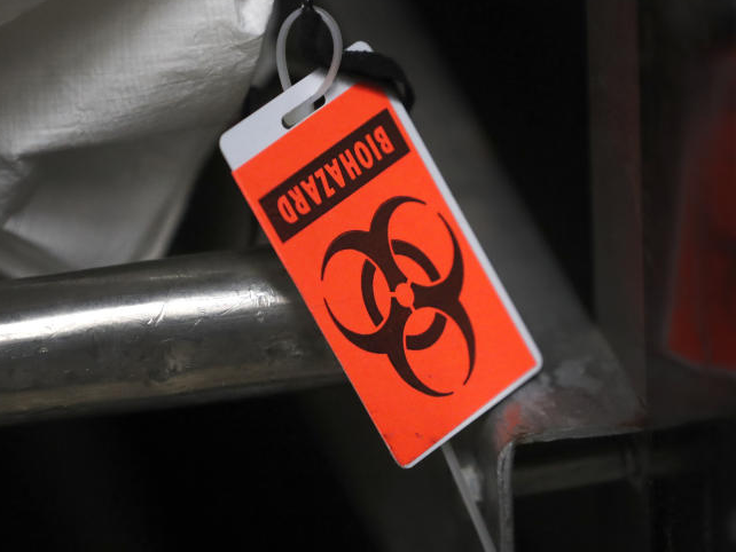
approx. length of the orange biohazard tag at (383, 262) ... 8.5 centimetres
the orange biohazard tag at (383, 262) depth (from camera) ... 34.1 centimetres
